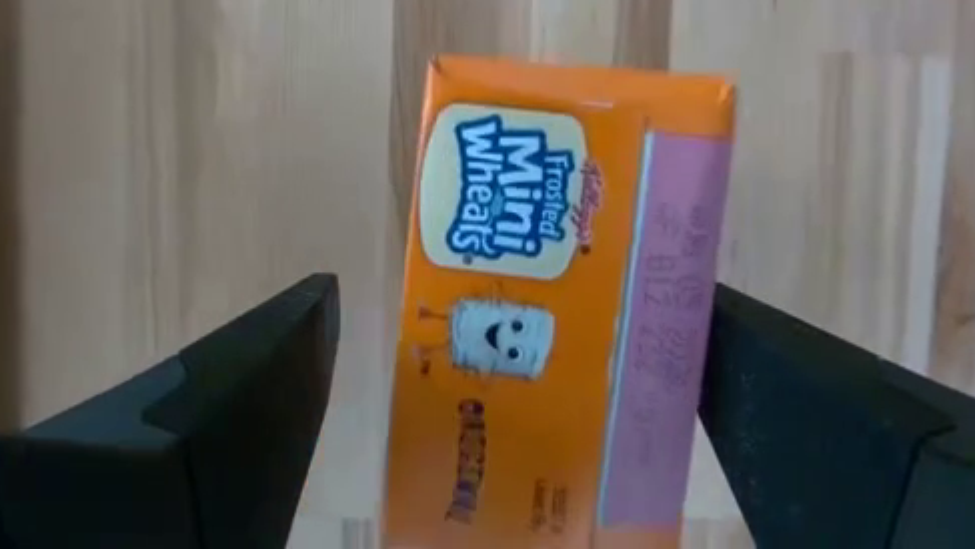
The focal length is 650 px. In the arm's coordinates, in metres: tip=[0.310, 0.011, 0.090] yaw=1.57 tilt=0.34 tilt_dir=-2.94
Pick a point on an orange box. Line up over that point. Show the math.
Orange box: at (575, 155)
Spot straight below the gripper: (516, 307)
Gap right in the picture ≈ 0.008 m
Gap up in the picture ≈ 0.024 m
Picture right, in the arm's axes = (cos(yaw), sin(yaw)) = (cos(1.57), sin(1.57)) = (0.001, 1.000)
Picture up, in the arm's axes = (-sin(yaw), cos(yaw)) = (-1.000, 0.001)
Move = gap right × picture right + gap up × picture up = 0.008 × (0.001, 1.000) + 0.024 × (-1.000, 0.001) = (-0.024, 0.008) m
New position = tip + move = (0.310, 0.011) + (-0.024, 0.008) = (0.286, 0.019) m
Length of the move = √((-0.024)² + 0.008²) = 0.025 m
Lined up before moving (within 0.02 m)? 0.025 ≥ 0.02, so no
